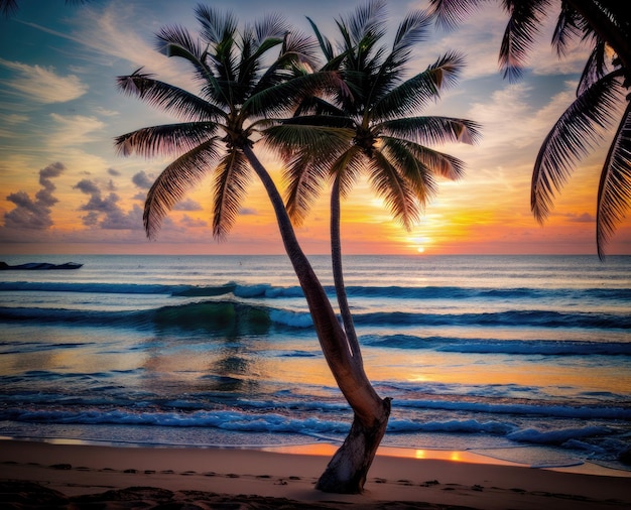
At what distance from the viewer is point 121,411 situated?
461 inches

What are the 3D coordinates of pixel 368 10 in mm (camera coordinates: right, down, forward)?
(937, -4327, 8539)

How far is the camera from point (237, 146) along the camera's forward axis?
7398mm

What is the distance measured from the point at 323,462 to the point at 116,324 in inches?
1073

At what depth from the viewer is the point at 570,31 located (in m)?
7.65

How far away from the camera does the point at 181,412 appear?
38.6ft

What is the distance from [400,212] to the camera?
9789mm

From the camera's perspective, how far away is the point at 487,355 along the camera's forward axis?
21.8 metres

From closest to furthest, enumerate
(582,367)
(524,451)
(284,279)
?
(524,451) < (582,367) < (284,279)

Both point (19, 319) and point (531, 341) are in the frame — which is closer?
point (531, 341)

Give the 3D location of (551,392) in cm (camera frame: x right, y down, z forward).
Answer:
(701, 408, 1430)

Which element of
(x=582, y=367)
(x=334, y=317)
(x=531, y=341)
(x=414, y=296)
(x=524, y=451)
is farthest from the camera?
(x=414, y=296)

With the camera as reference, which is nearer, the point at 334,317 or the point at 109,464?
the point at 334,317

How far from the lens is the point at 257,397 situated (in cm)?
1351

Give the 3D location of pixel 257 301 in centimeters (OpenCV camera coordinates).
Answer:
(-528, 427, 4394)

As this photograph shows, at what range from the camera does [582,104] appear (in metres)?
6.26

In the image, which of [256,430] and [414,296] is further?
[414,296]

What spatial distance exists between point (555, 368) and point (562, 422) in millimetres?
7784

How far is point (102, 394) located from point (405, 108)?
1118 cm

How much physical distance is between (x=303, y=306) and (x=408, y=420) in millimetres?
27435

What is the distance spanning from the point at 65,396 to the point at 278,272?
191 ft

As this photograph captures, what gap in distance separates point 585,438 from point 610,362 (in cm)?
1070

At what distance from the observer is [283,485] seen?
679 centimetres
